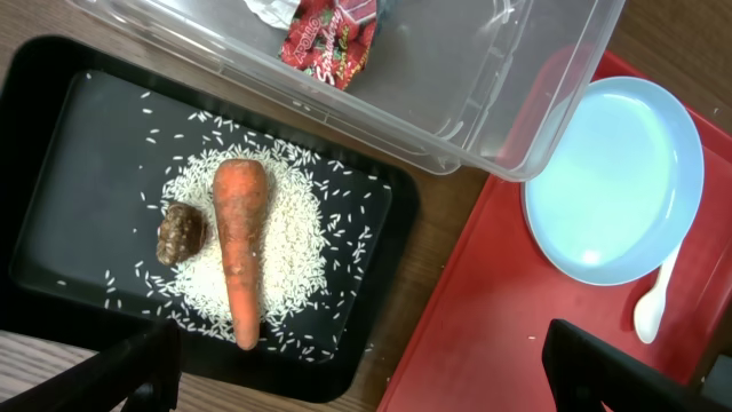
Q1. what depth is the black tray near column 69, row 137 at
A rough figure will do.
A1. roughly 26 cm

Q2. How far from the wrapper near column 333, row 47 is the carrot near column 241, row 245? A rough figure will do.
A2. roughly 15 cm

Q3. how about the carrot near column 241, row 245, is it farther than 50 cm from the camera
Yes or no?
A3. no

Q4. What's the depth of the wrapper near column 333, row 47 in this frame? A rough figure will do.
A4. roughly 26 cm

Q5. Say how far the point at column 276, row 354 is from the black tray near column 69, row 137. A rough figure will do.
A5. roughly 22 cm

